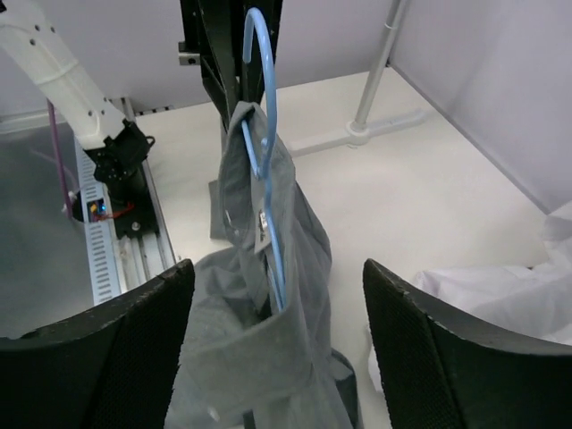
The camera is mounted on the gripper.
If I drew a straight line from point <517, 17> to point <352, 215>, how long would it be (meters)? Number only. 0.505
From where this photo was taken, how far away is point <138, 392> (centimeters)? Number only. 9.1
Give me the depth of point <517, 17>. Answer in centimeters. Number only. 67.5
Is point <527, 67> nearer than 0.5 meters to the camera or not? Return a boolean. False
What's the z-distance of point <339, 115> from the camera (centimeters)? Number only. 84.0
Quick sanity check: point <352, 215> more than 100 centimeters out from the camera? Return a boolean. False
